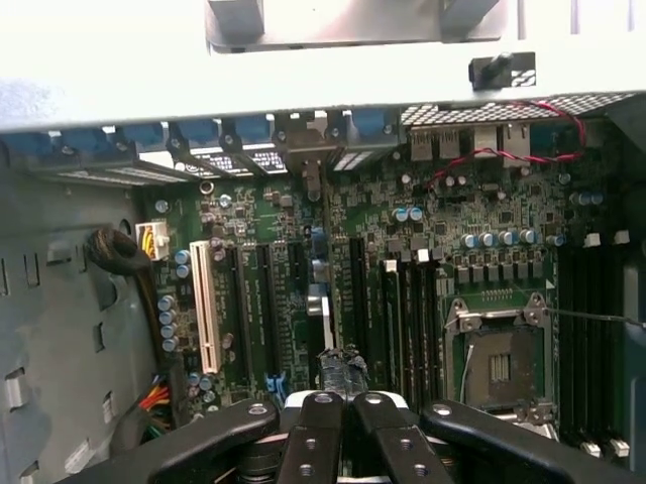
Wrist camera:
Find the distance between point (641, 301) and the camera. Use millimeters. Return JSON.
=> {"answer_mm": 269}
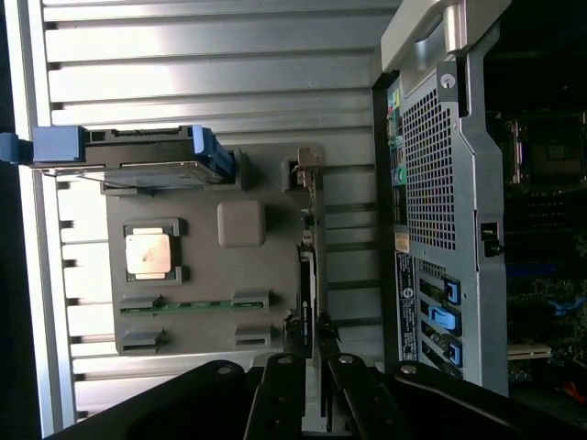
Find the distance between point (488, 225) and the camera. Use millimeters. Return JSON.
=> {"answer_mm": 205}
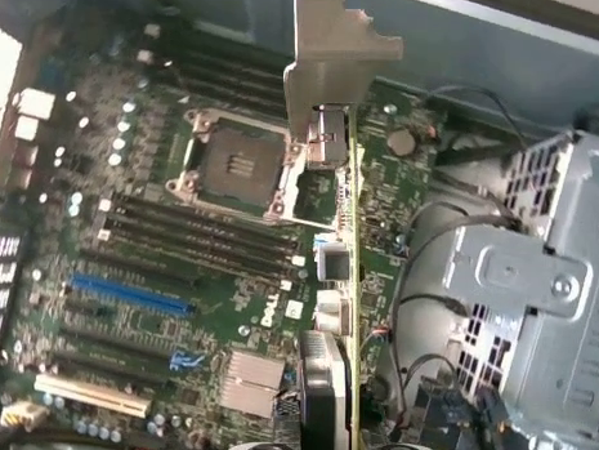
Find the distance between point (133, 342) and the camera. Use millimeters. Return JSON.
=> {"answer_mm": 386}
